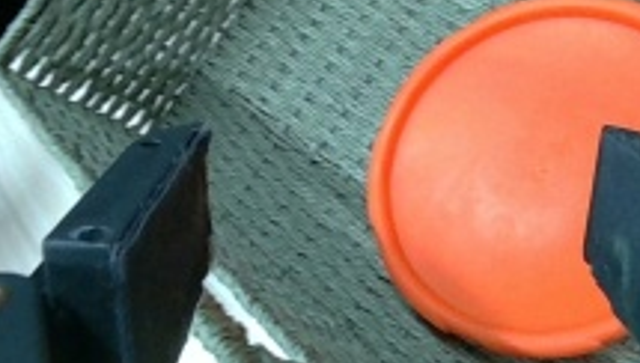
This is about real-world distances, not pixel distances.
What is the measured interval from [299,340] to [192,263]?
152 millimetres

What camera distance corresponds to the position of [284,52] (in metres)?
0.374

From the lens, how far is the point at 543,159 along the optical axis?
0.260 metres

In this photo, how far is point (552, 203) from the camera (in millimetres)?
252

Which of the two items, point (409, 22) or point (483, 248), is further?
point (409, 22)

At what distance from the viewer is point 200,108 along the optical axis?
397mm

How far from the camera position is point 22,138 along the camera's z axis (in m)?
0.518

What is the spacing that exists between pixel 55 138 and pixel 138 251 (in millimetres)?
223

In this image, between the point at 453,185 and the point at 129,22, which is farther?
the point at 129,22

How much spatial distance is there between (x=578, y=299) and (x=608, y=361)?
0.083 feet

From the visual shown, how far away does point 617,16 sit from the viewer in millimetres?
250

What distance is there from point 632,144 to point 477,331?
16.4cm

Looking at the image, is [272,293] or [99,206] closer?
[99,206]

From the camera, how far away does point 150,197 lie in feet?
0.261

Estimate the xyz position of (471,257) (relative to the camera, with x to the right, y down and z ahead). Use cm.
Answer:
(6.1, 3.0, 26.0)

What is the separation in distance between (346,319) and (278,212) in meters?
0.071

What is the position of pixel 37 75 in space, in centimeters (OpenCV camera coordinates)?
(-15.0, -5.7, 34.3)

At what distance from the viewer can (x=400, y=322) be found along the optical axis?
0.934ft

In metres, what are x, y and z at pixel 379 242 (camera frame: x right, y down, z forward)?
(0.025, 0.025, 0.278)

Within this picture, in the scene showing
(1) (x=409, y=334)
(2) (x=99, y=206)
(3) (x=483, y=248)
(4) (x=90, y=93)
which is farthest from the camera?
(4) (x=90, y=93)

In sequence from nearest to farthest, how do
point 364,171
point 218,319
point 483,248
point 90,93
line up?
point 218,319, point 483,248, point 364,171, point 90,93

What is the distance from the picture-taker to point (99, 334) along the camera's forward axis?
72 mm

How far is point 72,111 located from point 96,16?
5.3 cm
